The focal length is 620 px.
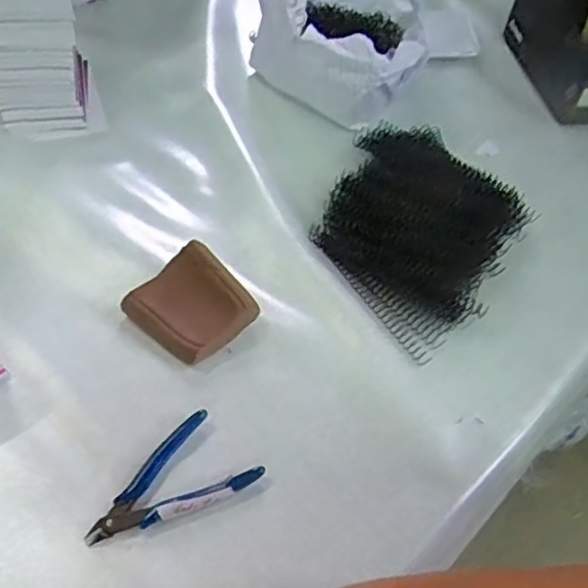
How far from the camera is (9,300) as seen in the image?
551 mm

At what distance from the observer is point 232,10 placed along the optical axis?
2.818 ft

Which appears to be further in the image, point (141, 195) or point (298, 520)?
point (141, 195)

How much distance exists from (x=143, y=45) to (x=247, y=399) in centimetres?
55.5

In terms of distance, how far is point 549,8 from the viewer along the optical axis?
814 millimetres

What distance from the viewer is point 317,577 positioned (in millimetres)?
408

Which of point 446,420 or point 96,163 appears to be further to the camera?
point 96,163

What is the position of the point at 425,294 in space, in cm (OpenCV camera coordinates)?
(11.8, 0.2, 55.4)

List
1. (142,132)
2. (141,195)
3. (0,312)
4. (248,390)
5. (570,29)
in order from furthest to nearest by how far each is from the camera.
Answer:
(570,29)
(142,132)
(141,195)
(0,312)
(248,390)

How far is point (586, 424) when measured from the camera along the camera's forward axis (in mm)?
1392

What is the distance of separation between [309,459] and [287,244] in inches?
9.26

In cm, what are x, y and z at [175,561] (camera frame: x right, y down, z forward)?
(-8.0, 17.9, 40.1)

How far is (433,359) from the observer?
1.719 ft

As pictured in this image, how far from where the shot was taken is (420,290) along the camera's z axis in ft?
1.82

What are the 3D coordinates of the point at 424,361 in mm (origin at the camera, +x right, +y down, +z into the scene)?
(111, 58, 522)

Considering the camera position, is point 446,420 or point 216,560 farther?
point 446,420

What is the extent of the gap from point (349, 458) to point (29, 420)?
24.3 centimetres

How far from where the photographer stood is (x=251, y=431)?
47.1 cm

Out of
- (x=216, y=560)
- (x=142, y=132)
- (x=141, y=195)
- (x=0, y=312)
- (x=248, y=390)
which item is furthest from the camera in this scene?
(x=142, y=132)

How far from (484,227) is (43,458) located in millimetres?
427

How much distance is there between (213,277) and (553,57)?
557 mm

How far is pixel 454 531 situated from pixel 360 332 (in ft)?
0.60

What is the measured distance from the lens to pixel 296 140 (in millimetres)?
713
